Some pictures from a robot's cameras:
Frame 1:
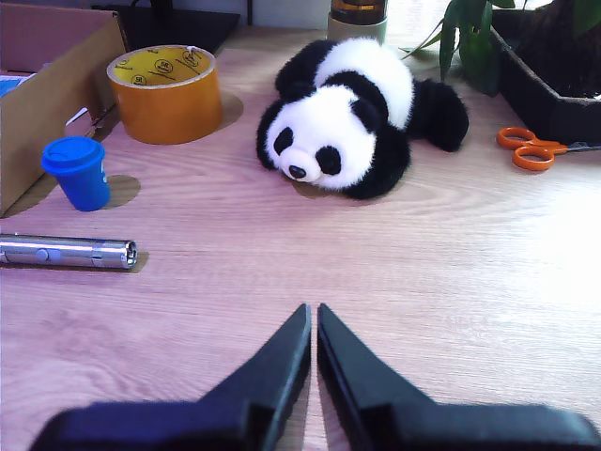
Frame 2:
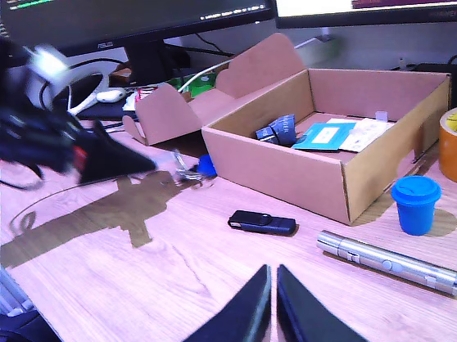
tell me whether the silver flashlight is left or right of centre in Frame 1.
left
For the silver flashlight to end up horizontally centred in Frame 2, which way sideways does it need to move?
left
